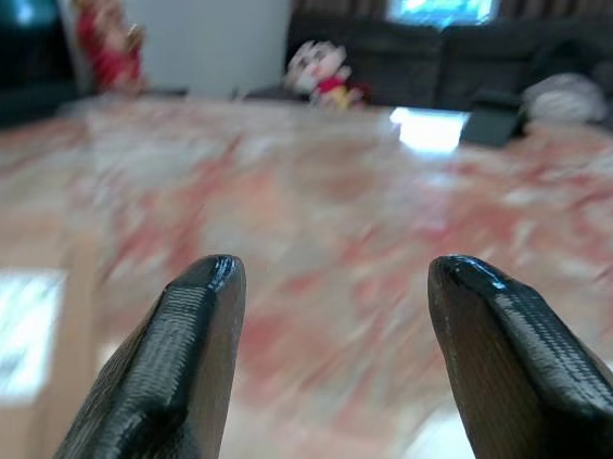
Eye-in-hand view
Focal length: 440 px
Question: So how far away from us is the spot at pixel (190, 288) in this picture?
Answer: Approximately 2.9 in.

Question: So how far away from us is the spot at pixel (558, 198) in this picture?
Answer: Approximately 16.8 in.

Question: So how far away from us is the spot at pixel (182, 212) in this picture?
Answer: Approximately 15.0 in.

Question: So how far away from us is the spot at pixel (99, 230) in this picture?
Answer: Approximately 13.6 in.

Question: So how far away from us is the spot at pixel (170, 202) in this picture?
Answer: Approximately 15.8 in.

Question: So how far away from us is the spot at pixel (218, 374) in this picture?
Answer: Approximately 2.8 in.

